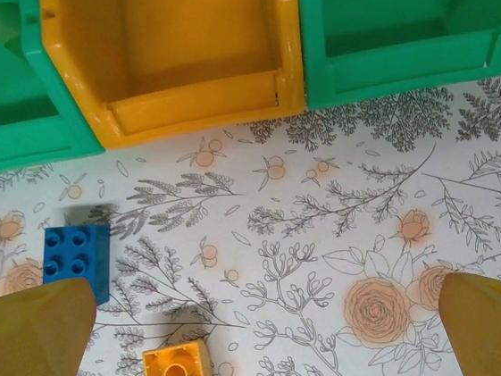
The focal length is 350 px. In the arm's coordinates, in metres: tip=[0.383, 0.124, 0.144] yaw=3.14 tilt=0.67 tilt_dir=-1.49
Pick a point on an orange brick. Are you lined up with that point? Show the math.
Orange brick: at (176, 363)
Going straight down, the gripper lands at: (280, 264)
Gap right in the picture: about -0.059 m
Gap up in the picture: about -0.050 m
Picture right, in the arm's axes = (cos(yaw), sin(yaw)) = (cos(3.14), sin(3.14)) = (-1.000, 0.002)
Picture up, in the arm's axes = (-sin(yaw), cos(yaw)) = (-0.002, -1.000)
Move = gap right * picture right + gap up * picture up = -0.059 * (-1.000, 0.002) + (-0.050) * (-0.002, -1.000) = (0.059, 0.050) m
New position = tip + move = (0.383, 0.124) + (0.059, 0.050) = (0.442, 0.174) m
Length of the move = sqrt(0.059^2 + 0.050^2) = 0.077 m
Lined up (within 0.02 m)? 0.077 >= 0.02, so no
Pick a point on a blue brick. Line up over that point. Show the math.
Blue brick: at (76, 255)
Going straight down, the gripper lands at: (280, 264)
Gap right in the picture: about -0.119 m
Gap up in the picture: about 0.008 m
Picture right, in the arm's axes = (cos(yaw), sin(yaw)) = (cos(3.14), sin(3.14)) = (-1.000, 0.002)
Picture up, in the arm's axes = (-sin(yaw), cos(yaw)) = (-0.002, -1.000)
Move = gap right * picture right + gap up * picture up = -0.119 * (-1.000, 0.002) + 0.008 * (-0.002, -1.000) = (0.119, -0.008) m
New position = tip + move = (0.383, 0.124) + (0.119, -0.008) = (0.502, 0.116) m
Length of the move = sqrt(0.119^2 + (-0.008)^2) = 0.119 m
Lined up to begin with (within 0.02 m)? 0.119 >= 0.02, so no
